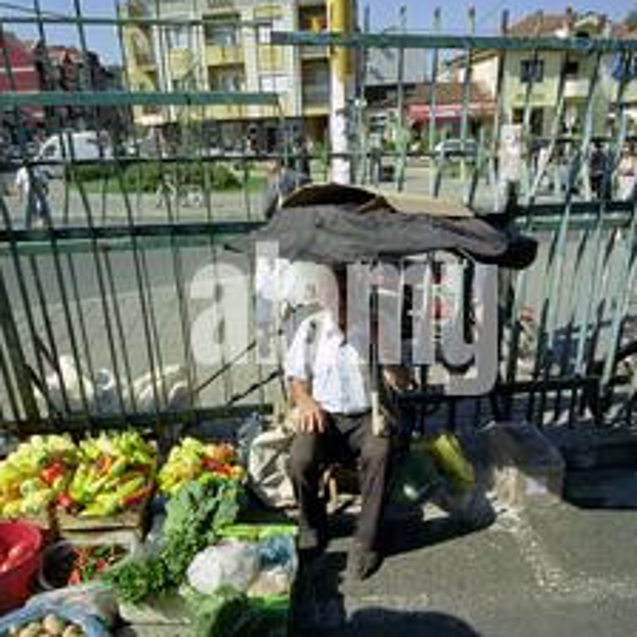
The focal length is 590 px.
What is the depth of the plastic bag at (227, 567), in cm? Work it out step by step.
Endpoints: (187, 569), (259, 569)
Actual span ~ 33.7 cm
Apparent span = 259 - 187 = 72 px
Depth = focal length * actual span / apparent span = 590 * 33.7 / 72 = 276.2 cm
